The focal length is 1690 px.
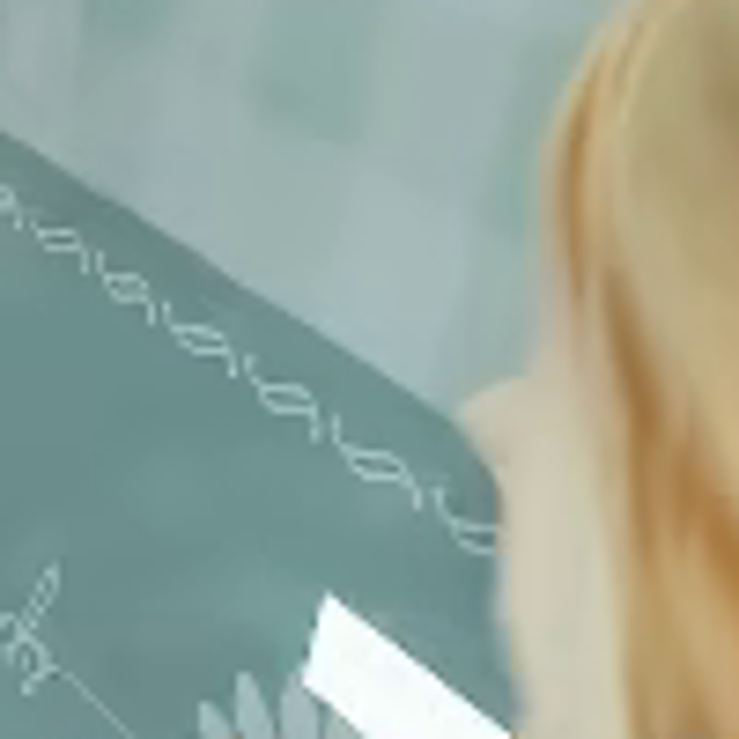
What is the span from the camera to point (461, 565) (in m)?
0.347

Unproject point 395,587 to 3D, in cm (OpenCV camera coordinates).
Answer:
(0.6, 4.7, 36.4)

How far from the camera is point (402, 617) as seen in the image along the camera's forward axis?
36.3 cm

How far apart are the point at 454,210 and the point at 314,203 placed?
0.150 feet

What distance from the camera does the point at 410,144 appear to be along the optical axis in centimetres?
35.2

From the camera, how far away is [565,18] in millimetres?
316

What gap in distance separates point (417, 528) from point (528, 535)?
0.127 ft

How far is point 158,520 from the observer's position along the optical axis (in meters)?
0.437

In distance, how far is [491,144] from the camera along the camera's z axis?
0.334 meters

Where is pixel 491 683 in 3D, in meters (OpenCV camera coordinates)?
(0.025, 0.064, 0.341)

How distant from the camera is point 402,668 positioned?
36.4 cm

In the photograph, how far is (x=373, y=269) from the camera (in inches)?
14.32

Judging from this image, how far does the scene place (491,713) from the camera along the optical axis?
342 mm

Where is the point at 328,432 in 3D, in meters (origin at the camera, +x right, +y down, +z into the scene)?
(-0.009, 0.014, 0.379)
